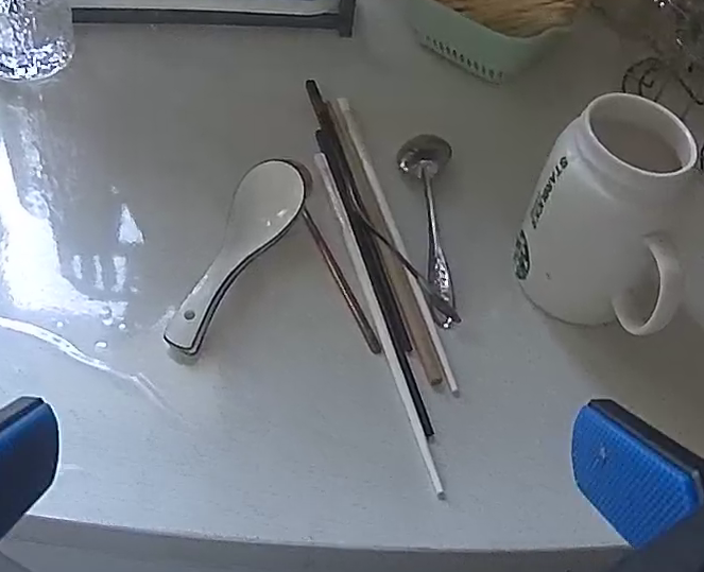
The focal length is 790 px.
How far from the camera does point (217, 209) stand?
0.508 meters

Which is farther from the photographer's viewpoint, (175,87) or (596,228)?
(175,87)

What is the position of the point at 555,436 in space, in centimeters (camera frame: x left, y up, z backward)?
(-11.4, -8.5, -43.3)

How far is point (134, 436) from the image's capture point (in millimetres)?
405

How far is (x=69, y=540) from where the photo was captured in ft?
1.227

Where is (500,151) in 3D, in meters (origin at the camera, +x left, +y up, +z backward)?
(-0.109, 0.098, -0.574)

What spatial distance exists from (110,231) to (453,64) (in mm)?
314

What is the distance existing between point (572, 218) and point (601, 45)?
0.327 meters

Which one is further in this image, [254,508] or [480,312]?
[480,312]

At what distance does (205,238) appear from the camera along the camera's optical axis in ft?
1.618

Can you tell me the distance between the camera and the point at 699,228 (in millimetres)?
550

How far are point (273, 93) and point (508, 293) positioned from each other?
23.5 centimetres

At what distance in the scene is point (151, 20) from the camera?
0.624 meters

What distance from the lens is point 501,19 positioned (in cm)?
59.4

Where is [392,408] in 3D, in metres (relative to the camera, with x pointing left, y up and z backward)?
(-0.022, -0.067, -0.435)

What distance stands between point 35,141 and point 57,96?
52 millimetres

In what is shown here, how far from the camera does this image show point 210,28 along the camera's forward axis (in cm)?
63.0

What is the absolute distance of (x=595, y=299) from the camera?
0.460 m

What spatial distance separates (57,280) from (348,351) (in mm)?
179

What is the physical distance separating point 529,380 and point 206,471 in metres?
0.189

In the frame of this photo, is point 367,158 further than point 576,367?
Yes

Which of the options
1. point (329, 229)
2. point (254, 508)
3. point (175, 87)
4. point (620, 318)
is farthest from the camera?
point (175, 87)

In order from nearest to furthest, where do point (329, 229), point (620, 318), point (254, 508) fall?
point (254, 508) → point (620, 318) → point (329, 229)
